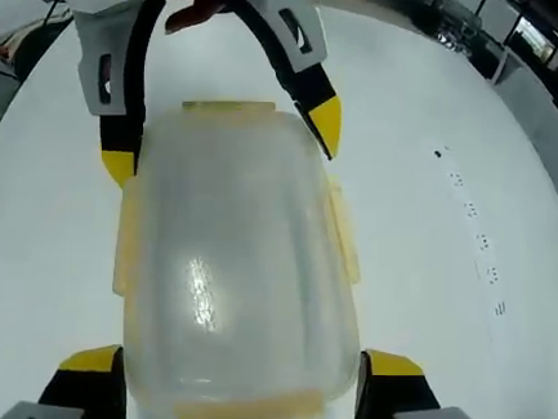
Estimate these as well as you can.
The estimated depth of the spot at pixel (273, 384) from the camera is 118 mm.
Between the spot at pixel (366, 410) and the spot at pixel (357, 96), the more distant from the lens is the spot at pixel (357, 96).
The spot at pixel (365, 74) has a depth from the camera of 376 mm.
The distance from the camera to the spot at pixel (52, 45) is 307 mm.
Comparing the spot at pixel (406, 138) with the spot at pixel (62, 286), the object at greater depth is the spot at pixel (406, 138).
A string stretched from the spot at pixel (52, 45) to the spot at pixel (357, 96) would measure 549 mm.
